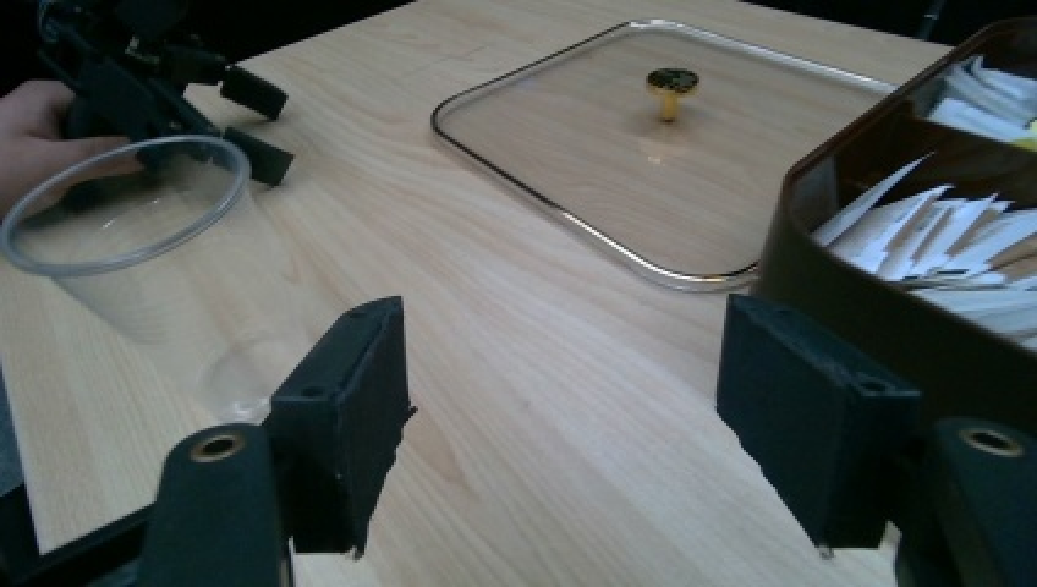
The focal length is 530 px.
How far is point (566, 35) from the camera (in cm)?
47.2
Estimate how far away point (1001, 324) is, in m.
0.16
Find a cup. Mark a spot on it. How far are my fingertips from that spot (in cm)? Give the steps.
Where the fingertips would meet: at (559, 324), depth ≈ 11.2 cm
Cup: at (189, 304), depth ≈ 15.9 cm
Ahead = object depth − fingertip depth = 15.9 − 11.2 = 4.7 cm
Right of the fingertips ≈ -10.7 cm
Down from the fingertips ≈ -0.3 cm
Distance = √(ahead² + right² + down²) = √(4.7² + (-10.7)² + (-0.3)²) = 11.7 cm
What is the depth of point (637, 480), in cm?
18.3
